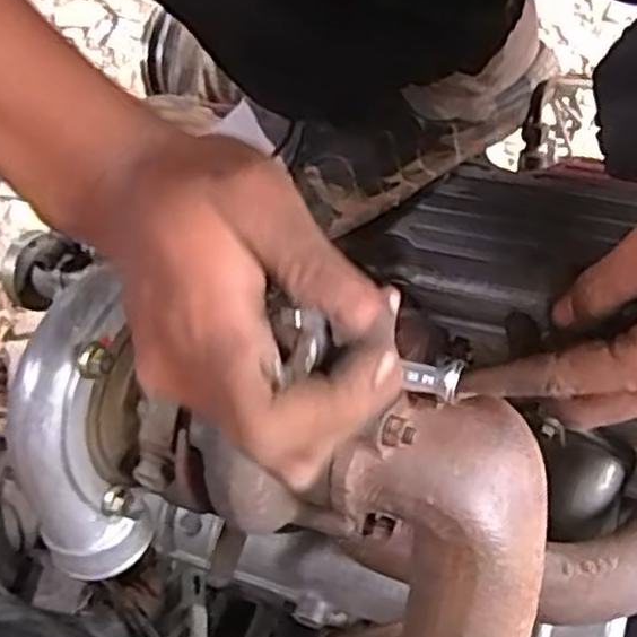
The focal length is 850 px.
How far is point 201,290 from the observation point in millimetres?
251

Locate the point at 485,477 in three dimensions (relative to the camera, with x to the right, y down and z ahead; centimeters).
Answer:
(7.3, 7.0, 36.5)

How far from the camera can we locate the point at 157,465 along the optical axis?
1.320ft

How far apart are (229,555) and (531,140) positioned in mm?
322

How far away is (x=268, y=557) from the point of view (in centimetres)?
56.4

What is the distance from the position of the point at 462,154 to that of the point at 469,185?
0.066ft

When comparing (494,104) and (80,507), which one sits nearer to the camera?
(80,507)

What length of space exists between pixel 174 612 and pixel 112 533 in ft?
1.23

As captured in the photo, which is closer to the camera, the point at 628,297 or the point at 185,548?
the point at 628,297

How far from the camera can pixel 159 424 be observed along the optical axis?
0.40m

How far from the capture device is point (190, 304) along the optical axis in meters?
0.25

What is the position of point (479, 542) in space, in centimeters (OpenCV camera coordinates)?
(6.9, 9.6, 35.7)

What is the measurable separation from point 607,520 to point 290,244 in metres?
0.32

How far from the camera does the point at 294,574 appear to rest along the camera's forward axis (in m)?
0.56

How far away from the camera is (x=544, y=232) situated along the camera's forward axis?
493 millimetres

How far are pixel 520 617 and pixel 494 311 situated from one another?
0.20m

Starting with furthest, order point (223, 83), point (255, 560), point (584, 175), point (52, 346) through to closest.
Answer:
point (223, 83)
point (255, 560)
point (584, 175)
point (52, 346)

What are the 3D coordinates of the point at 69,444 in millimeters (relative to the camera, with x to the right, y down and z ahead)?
(-109, 56, 392)

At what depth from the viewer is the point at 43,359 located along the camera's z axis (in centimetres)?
38.9

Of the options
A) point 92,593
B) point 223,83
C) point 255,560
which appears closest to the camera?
point 255,560

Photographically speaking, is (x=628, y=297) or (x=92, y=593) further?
(x=92, y=593)

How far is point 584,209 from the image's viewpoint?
0.49 metres

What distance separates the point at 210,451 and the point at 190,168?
0.456 ft
